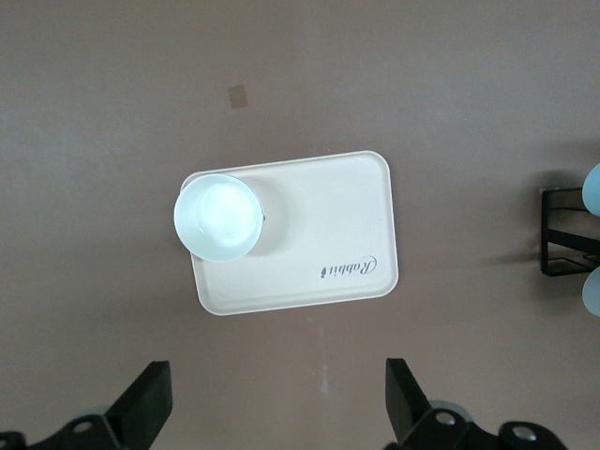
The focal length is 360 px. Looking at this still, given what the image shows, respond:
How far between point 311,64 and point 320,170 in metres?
0.148

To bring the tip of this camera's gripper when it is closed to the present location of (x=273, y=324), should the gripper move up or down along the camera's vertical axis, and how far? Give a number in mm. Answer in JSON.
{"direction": "down", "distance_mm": 88}

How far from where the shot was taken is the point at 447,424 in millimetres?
101

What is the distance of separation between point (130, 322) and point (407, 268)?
0.441 meters

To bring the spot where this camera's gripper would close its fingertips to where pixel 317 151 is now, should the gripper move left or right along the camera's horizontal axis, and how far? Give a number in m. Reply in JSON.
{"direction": "right", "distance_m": 0.031}

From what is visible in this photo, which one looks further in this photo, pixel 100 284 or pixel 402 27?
pixel 100 284

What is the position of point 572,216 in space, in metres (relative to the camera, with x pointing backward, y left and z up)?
(-0.541, -0.405, 0.020)

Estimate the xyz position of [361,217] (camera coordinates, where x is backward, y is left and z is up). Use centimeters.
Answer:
(-54.3, -8.7, 1.7)

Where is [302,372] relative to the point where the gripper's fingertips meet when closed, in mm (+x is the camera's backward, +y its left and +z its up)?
(-420, -9, -169)

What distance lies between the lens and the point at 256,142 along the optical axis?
1.727ft

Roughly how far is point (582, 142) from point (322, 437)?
0.611 metres

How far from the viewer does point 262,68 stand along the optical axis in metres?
0.510

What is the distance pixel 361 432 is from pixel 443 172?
1.452 ft

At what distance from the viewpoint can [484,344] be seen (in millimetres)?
576

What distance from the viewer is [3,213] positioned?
0.544 meters

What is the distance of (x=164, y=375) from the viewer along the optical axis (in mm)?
145

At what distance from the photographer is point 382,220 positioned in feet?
1.783

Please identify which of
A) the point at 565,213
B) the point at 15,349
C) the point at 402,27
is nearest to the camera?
the point at 402,27

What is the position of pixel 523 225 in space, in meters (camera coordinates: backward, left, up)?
(-0.546, -0.334, 0.005)

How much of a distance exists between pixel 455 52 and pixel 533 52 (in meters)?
0.111

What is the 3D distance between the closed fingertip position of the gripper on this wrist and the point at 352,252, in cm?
39.7

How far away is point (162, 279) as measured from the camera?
1.838 feet

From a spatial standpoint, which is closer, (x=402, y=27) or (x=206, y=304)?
(x=402, y=27)

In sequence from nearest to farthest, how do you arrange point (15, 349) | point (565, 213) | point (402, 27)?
point (402, 27) → point (565, 213) → point (15, 349)

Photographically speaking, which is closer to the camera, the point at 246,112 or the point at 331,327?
the point at 246,112

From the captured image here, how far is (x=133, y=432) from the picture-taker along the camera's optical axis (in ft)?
0.387

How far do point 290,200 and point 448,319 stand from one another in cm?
31.1
